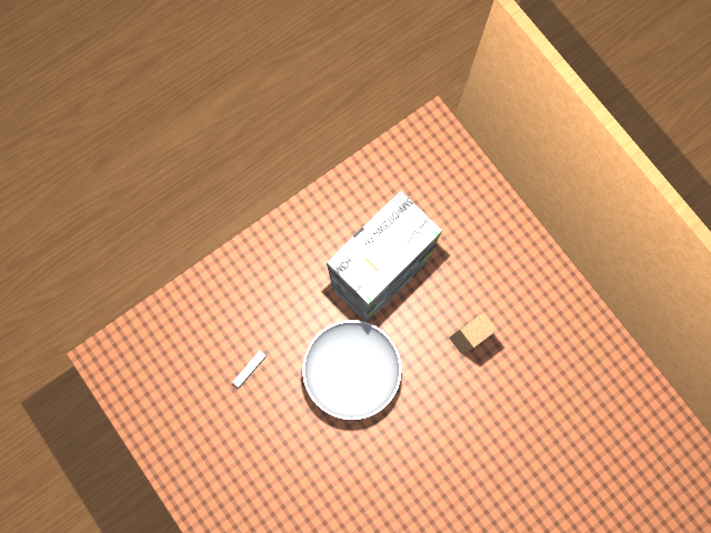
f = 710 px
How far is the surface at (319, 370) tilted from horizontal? approx. 54 deg
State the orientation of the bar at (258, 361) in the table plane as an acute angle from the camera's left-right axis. approx. 50 deg
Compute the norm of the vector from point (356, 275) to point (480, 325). approx. 8.8 inches
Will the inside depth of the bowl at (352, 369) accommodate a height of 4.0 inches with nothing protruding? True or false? false
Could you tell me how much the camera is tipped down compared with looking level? approx. 79 deg
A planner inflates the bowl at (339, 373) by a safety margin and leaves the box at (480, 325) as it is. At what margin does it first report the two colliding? approx. 3.7 inches
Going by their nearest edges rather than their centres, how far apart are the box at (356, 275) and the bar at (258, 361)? approx. 6.3 inches
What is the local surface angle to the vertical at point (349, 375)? approx. 90 deg
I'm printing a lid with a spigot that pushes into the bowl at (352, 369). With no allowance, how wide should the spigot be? approx. 5.9 inches
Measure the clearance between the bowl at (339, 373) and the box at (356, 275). approx. 0.2 inches
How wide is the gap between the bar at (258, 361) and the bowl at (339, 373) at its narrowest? approx. 3.1 inches
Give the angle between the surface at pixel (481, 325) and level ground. approx. 0 deg
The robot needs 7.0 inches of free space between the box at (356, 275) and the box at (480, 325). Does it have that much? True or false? false
